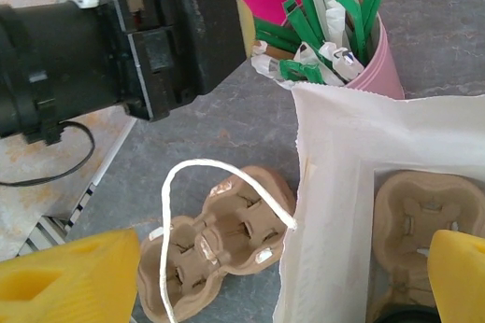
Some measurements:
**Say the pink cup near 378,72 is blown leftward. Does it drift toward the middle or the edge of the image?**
the middle

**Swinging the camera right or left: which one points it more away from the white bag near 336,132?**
left

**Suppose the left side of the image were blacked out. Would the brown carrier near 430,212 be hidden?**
no

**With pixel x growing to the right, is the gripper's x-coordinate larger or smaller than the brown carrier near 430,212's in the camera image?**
smaller

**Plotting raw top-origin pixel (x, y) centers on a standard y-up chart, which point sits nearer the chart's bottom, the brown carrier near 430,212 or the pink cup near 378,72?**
the pink cup

